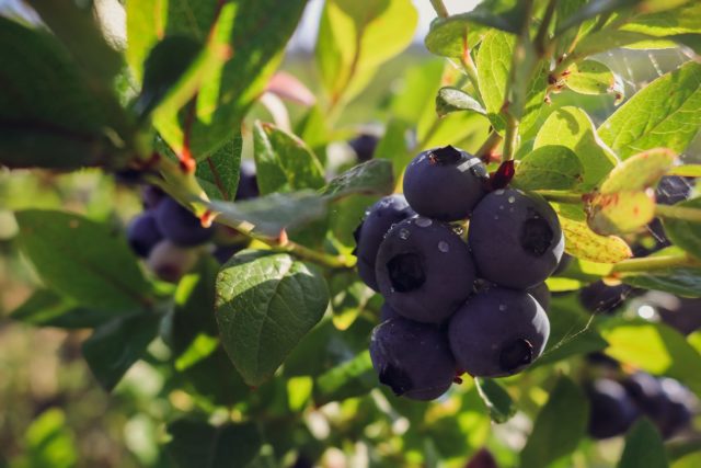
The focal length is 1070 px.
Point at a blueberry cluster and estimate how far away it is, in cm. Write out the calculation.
Location: (457, 275)
Opposite edges: (441, 394), (468, 155)
Size in pixels = sqrt((468 - 441)**2 + (394 - 155)**2) = 241 px
Physical size ~ 3.6 cm
Distance from the camera = focal length * physical size / size in pixels = 1070 * 3.6 / 241 = 16.0 cm
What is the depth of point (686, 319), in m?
0.31
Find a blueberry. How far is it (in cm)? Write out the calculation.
Location: (424, 270)
Opposite edges: (403, 220), (445, 319)
Size in pixels = sqrt((445 - 403)**2 + (319 - 220)**2) = 108 px
Physical size ~ 1.6 cm
Distance from the camera = focal length * physical size / size in pixels = 1070 * 1.6 / 108 = 15.9 cm
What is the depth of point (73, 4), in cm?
12.5
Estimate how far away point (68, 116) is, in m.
0.13
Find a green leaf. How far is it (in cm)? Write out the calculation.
Location: (83, 261)
Opposite edges: (15, 215), (151, 305)
Size in pixels = sqrt((151 - 15)**2 + (305 - 215)**2) = 163 px
Physical size ~ 3.7 cm
Distance from the camera = focal length * physical size / size in pixels = 1070 * 3.7 / 163 = 24.3 cm
